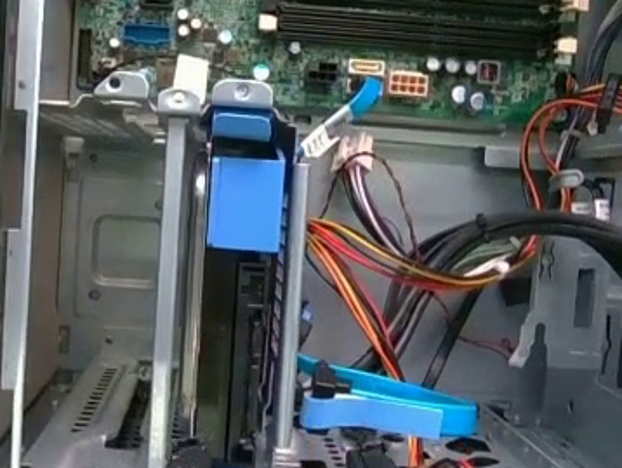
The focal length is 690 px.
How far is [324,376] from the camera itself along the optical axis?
0.24 meters

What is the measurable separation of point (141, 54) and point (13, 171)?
0.16m

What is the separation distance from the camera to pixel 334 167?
1.125ft

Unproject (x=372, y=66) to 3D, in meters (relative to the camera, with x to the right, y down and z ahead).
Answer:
(0.029, -0.080, 0.334)

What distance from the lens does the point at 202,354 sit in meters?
0.20

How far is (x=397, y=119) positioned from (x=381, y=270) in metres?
0.10

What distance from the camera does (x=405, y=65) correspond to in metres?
0.34

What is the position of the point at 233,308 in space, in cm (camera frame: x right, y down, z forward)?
(-2.3, 2.2, 20.3)

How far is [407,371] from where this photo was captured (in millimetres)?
365

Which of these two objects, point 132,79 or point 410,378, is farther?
point 410,378

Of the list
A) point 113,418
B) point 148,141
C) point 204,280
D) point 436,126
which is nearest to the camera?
point 204,280

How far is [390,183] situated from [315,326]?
82 mm

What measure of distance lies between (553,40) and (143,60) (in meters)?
0.20

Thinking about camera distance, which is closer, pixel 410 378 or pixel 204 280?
pixel 204 280

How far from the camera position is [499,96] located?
0.35m

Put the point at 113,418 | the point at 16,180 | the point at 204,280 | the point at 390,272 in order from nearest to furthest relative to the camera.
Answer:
the point at 16,180 < the point at 204,280 < the point at 113,418 < the point at 390,272

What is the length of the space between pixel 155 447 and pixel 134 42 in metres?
0.20

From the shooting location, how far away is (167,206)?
0.20 m

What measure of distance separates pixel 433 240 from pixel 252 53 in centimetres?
12.4

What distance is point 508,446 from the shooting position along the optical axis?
0.33m

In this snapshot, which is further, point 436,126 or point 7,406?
point 436,126

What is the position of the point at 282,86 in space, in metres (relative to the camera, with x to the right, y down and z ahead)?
(-0.015, -0.072, 0.336)

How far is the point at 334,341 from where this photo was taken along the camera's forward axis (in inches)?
14.15
